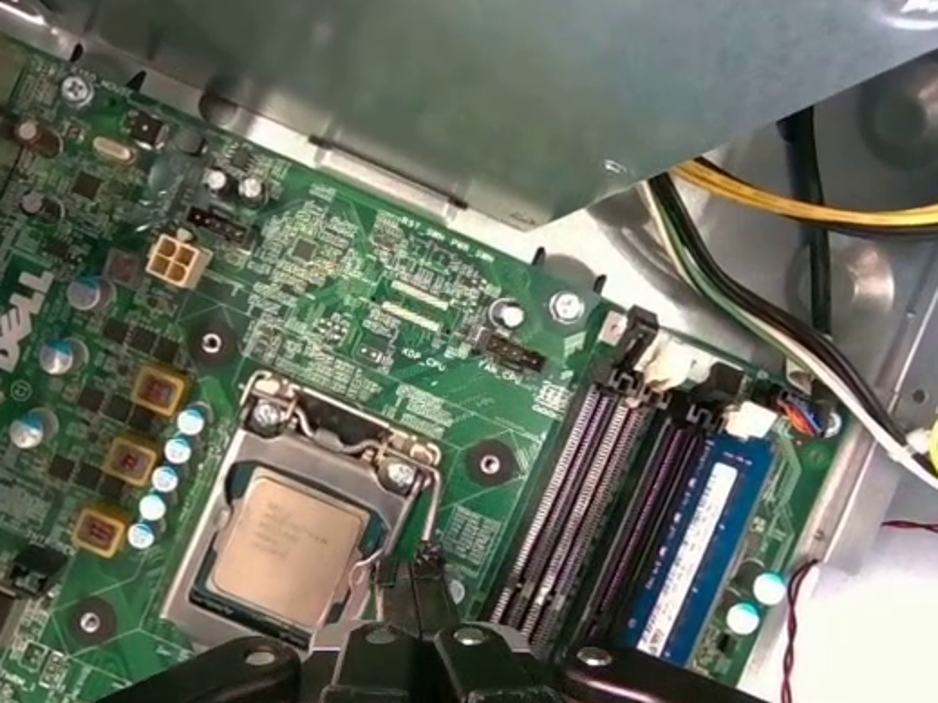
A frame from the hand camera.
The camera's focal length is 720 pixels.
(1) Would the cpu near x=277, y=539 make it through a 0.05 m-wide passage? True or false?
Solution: True.
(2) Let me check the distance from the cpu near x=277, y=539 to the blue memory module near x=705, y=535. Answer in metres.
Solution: 0.098
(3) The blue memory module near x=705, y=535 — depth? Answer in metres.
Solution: 0.159
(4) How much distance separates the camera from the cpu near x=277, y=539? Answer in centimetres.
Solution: 17.2
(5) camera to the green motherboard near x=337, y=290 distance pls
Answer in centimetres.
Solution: 17.9
